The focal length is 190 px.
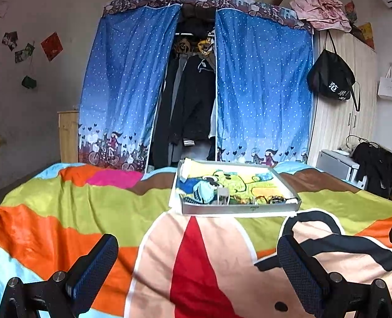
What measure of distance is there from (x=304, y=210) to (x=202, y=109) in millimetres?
920

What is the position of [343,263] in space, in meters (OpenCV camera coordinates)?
(0.374, 0.247, 0.312)

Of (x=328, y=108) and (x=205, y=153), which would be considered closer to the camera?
(x=328, y=108)

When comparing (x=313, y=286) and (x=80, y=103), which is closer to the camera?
(x=313, y=286)

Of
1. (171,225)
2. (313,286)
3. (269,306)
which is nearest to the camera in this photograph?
(313,286)

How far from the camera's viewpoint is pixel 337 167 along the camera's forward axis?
945mm

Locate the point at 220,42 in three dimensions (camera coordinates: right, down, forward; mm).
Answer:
(150, -755, 1043)

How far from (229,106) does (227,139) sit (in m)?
0.207

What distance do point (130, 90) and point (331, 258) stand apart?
1.323 m

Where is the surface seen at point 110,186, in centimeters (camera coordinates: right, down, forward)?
(-27.7, 8.3, 56.7)

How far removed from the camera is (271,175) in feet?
2.220

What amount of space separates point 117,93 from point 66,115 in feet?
2.164

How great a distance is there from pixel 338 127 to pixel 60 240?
5.469ft

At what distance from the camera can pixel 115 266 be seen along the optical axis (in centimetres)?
29.8

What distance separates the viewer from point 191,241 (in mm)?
405

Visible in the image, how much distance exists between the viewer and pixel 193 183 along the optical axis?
58.6cm

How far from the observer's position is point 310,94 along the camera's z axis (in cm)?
109.3

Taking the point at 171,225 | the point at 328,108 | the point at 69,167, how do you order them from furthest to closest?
1. the point at 328,108
2. the point at 69,167
3. the point at 171,225

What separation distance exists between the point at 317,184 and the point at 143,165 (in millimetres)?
1061

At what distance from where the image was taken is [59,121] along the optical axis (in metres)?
1.406

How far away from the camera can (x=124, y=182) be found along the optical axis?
635mm

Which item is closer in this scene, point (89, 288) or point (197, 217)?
point (89, 288)

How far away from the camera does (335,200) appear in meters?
0.527
